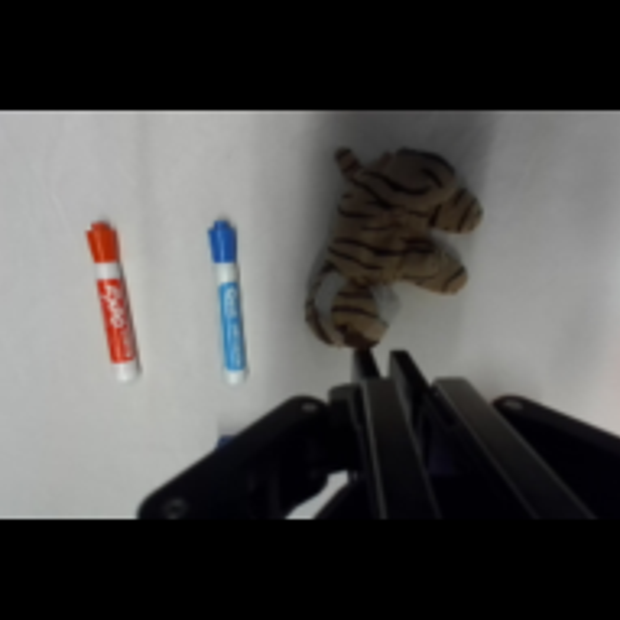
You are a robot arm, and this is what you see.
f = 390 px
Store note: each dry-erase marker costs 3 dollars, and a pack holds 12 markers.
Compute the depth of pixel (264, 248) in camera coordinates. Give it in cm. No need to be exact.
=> 29 centimetres
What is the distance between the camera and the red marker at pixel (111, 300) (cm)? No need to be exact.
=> 30 centimetres
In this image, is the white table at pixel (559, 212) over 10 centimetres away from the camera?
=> yes
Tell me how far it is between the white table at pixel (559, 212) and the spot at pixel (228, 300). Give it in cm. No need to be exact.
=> 24 centimetres
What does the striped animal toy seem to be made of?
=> Soft plush fabric
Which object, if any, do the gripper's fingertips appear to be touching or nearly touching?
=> The striped plush toy's head
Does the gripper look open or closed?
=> Closed or nearly closed
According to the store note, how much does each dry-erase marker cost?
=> Each dry-erase marker costs 3 dollars.
